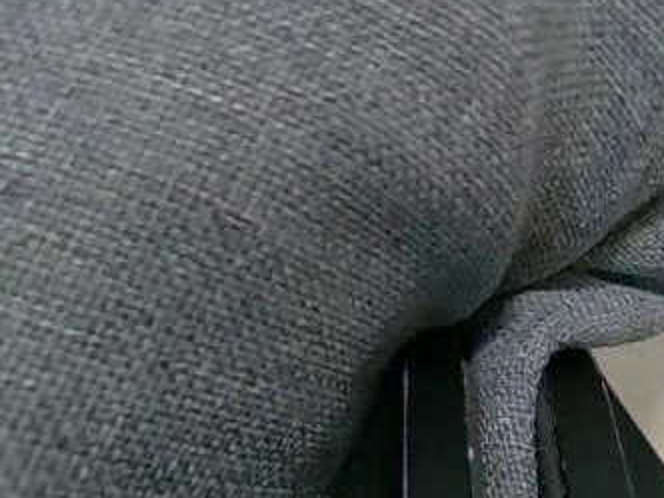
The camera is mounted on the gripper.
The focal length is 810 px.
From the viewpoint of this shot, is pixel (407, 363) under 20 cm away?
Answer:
yes
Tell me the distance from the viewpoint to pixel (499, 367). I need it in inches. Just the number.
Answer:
3.2
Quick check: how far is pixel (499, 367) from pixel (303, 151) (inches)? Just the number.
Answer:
1.3
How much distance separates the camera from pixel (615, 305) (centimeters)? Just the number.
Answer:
9.5
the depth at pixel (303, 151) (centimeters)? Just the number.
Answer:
6.2
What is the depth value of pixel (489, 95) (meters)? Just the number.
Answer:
0.065
